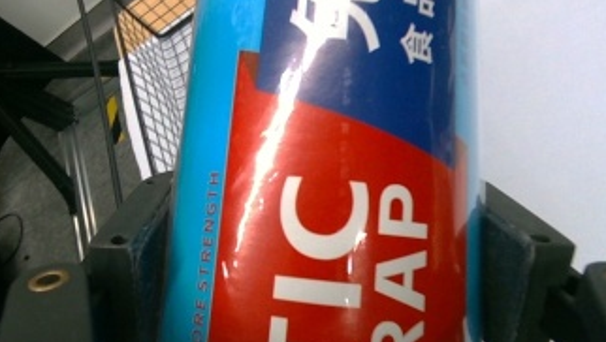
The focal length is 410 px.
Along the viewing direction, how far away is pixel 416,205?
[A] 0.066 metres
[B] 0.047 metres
[A] 0.066 metres
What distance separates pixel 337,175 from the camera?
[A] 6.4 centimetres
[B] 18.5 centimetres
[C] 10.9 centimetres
[A] 6.4 centimetres
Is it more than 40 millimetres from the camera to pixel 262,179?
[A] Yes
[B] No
[A] Yes
